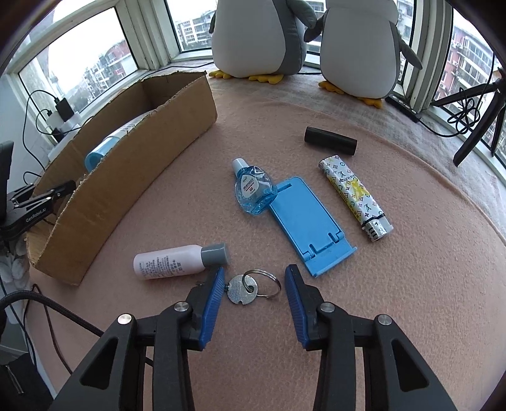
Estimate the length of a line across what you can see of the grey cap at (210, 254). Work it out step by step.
Physical span ~ 1.9 cm
Edges: (200, 256), (228, 253)
Span in the image = sqrt((228 - 200)**2 + (256 - 253)**2) = 28 px
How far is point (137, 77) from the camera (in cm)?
42.6
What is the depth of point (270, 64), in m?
0.24
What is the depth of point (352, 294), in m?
0.11
